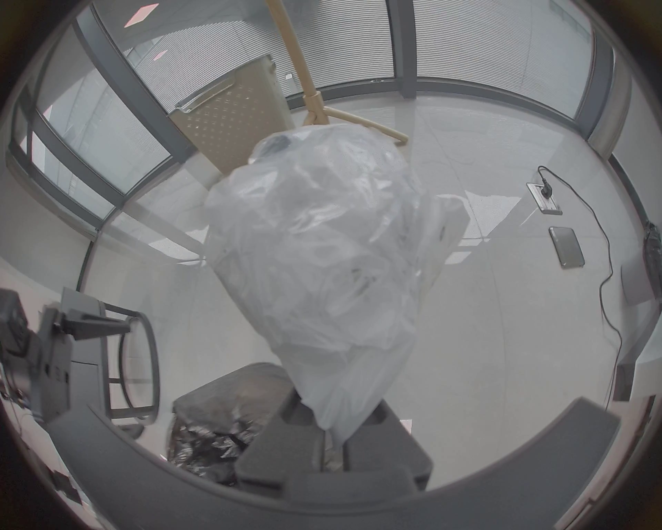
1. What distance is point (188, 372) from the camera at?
0.376 m
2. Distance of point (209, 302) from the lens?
0.442 m
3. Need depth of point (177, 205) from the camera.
0.715 m
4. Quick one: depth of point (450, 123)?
0.499 m
